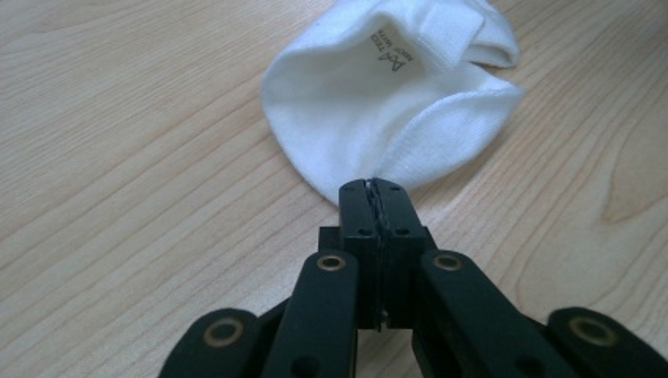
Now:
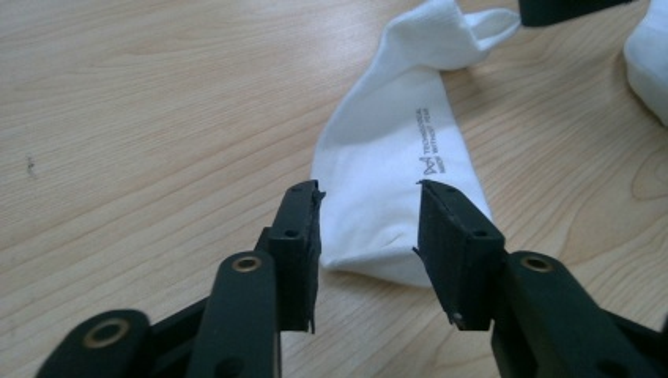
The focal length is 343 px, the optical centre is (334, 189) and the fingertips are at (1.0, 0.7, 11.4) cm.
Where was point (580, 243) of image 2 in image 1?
[629, 190]
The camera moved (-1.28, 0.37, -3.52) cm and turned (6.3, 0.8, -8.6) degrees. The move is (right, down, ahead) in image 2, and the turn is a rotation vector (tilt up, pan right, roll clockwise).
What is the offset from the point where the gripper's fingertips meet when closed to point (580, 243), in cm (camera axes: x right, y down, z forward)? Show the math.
In image 1: (629, 190)
Lens distortion: small
Corrected for the turn = (629, 190) rotated by (-6.3, -0.8, 8.6) degrees = (618, 271)
Shift in x = 618 - 580 = 38 px
Pixels from centre = 618 - 334 = 284 px
Depth = (focal length × move right - pixels from centre × move ahead) / shift = (343 × (-1.28) - 284 × (-3.52)) / 38 = (-439.04 - (-999.68)) / 38 = 560.64 / 38 = 14.8 cm
Right of the camera = (x - centre x) × depth / focal length = (580 - 334) × 14.8 / 343 = 10.6 cm
Down from the camera = (y - centre y) × depth / focal length = (243 - 189) × 14.8 / 343 = 2.3 cm
From the fingertips = (right, down, depth) - fingertips = (10.6, 2.3, 14.8) - (1.0, 0.7, 11.4) = (9.6, 1.6, 3.4) cm
Between the fingers? no
